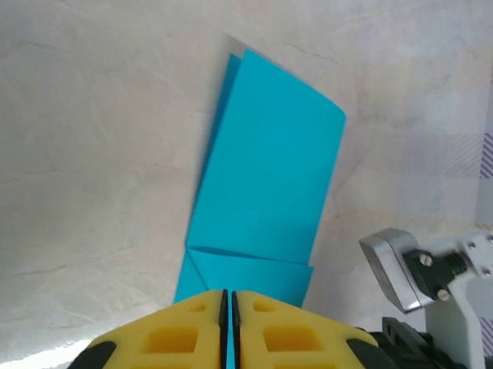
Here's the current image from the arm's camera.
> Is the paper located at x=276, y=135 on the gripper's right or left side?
right
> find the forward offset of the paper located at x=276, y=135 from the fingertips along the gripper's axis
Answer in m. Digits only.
0.112
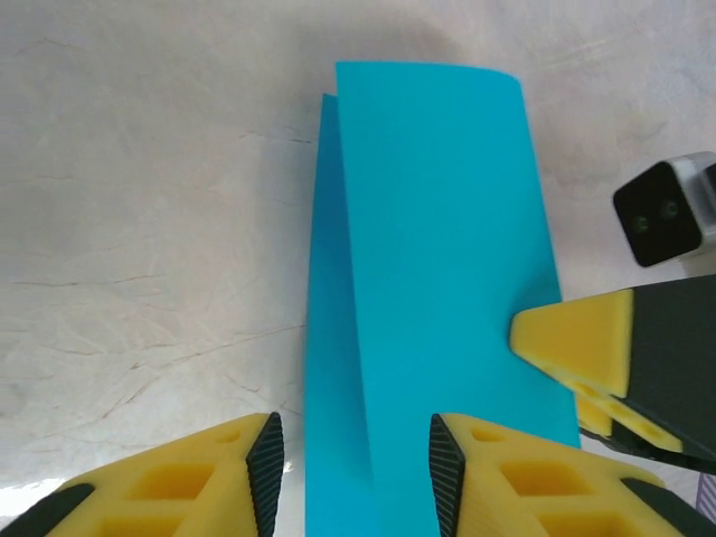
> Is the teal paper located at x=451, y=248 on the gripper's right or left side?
right
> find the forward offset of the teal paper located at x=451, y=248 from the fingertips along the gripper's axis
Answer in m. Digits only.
0.084
